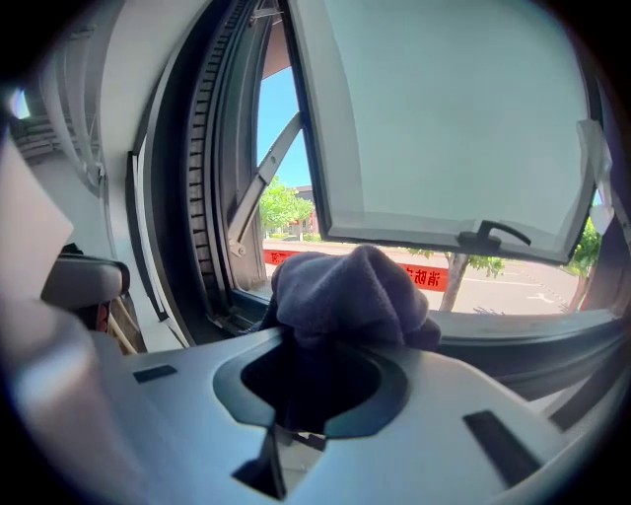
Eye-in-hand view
- closest between the cloth @ column 350, row 291 and pixel column 320, row 142: the cloth @ column 350, row 291
- line length pixel column 320, row 142 to the cloth @ column 350, row 291: 0.342 metres
- pixel column 259, row 184 depth value: 0.193 metres
- pixel column 388, row 363 depth: 0.054 metres
- pixel column 358, row 306 depth (from camera): 0.073 metres
- farther-by pixel column 345, row 142 vs pixel column 389, row 313: 0.213 metres
